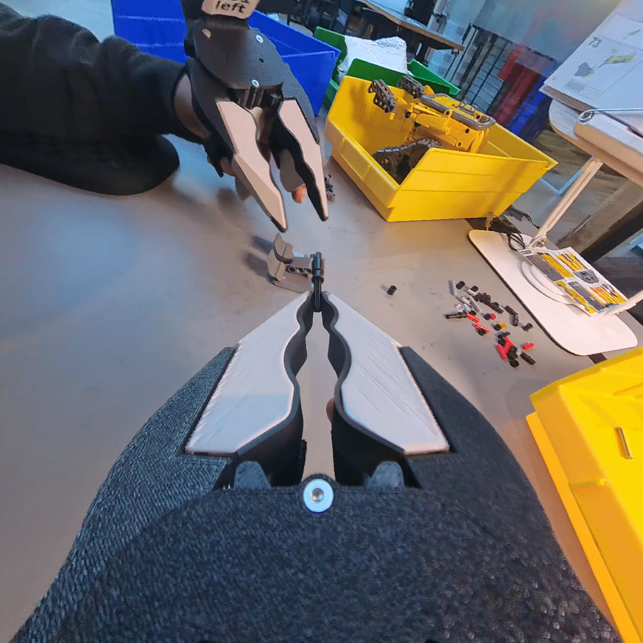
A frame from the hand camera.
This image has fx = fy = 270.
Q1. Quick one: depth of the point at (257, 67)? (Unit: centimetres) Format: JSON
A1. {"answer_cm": 21.6}

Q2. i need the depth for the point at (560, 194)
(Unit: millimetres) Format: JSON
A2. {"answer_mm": 3199}

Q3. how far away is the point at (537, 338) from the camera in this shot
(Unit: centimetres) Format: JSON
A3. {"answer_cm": 31.0}

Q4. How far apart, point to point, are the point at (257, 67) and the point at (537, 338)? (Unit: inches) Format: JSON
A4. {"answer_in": 15.2}

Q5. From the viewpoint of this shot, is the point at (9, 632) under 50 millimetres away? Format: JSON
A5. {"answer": false}

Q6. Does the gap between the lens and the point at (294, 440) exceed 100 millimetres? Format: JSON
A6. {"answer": false}

